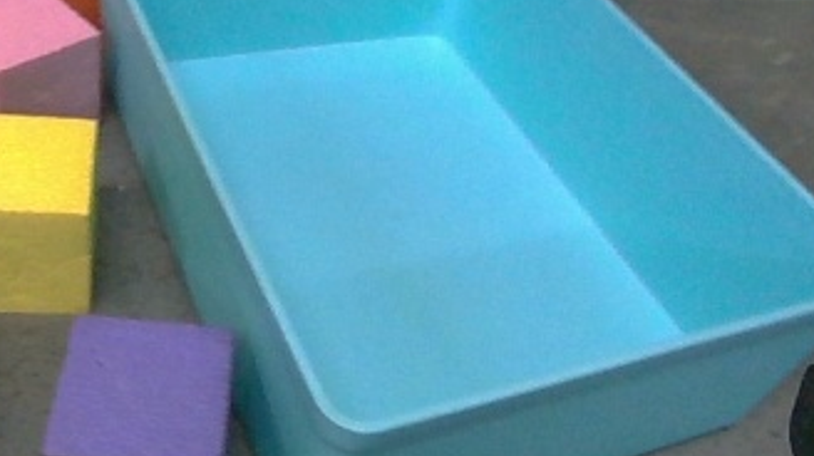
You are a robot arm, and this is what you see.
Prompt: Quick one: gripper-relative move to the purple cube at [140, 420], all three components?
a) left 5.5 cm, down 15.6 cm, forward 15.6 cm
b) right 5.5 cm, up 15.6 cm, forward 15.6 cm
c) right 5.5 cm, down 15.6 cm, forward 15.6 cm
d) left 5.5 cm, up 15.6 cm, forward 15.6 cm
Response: a

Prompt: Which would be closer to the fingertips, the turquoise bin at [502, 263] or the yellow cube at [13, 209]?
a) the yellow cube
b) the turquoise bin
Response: a

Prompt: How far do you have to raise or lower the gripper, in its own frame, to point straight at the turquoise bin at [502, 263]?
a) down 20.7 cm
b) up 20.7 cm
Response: a

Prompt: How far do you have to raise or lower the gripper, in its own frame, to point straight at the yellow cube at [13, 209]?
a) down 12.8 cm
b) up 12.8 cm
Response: a

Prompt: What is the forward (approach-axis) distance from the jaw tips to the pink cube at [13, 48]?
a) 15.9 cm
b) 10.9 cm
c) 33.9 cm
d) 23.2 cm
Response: c

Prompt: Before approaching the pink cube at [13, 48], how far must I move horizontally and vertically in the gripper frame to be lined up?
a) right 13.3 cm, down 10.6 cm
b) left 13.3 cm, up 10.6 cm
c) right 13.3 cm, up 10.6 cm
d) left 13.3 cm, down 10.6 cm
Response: d

